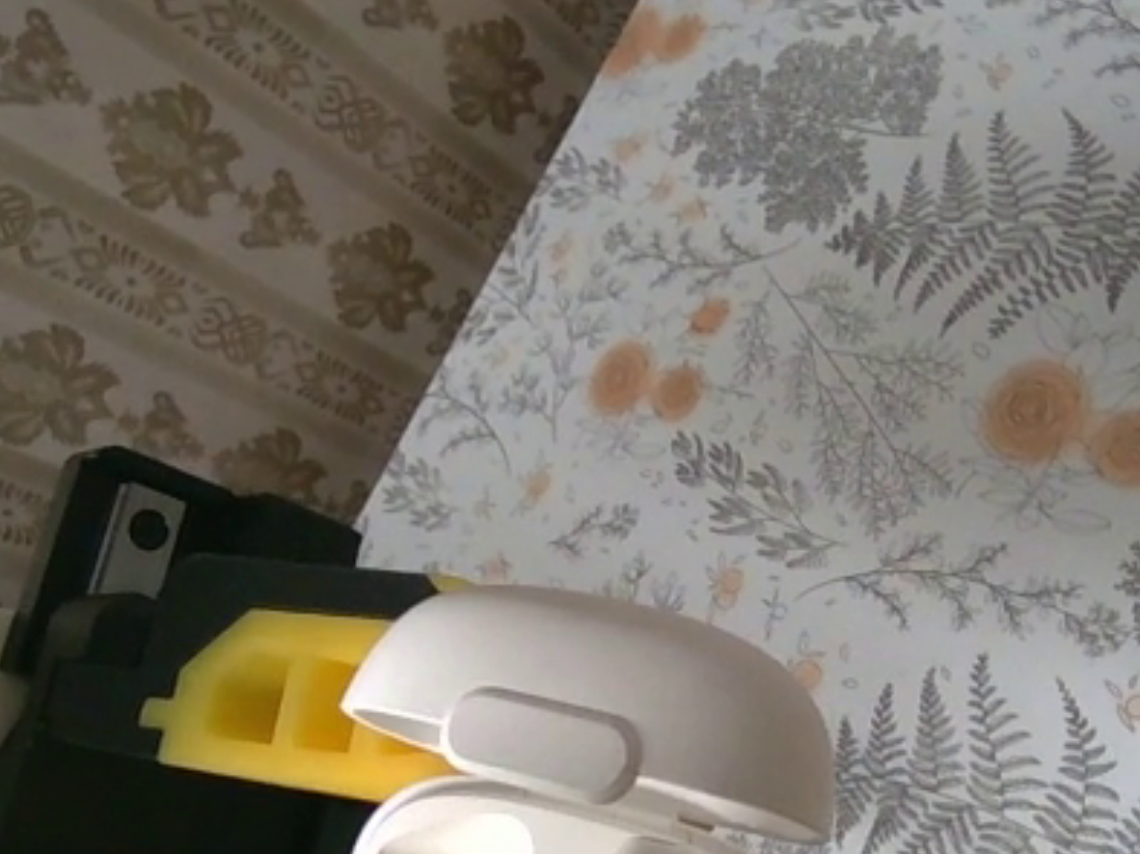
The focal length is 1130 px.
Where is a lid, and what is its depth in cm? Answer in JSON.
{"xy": [559, 696], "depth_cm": 9.2}
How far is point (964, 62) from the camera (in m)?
0.487
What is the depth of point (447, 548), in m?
0.600
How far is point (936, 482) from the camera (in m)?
0.432
